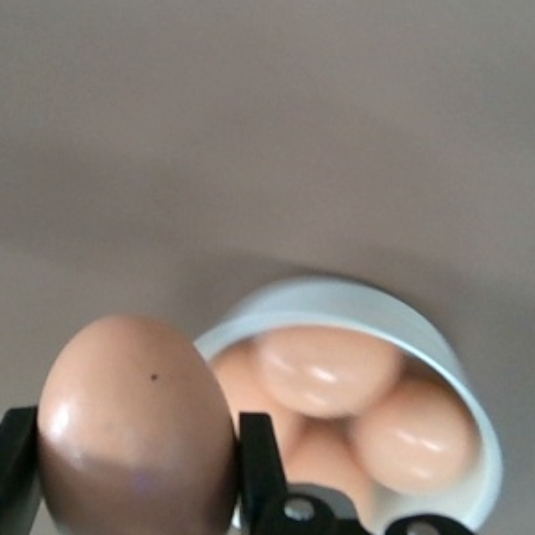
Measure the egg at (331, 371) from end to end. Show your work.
Real span ≈ 5.0 cm
Endpoints: (258, 371), (398, 371)
Span in pixels = 398 - 258 = 140 px
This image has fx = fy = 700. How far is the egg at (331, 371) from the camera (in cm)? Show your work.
Distance from the camera = focal length · real span / span in pixels = 700 · 5.0 / 140 = 25.0 cm
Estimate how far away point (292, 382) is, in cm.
24.1
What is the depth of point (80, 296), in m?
0.32
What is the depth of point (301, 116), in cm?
25.0
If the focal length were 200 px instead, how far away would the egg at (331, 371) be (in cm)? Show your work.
Distance from the camera = focal length · real span / span in pixels = 200 · 5.0 / 140 = 7.1 cm
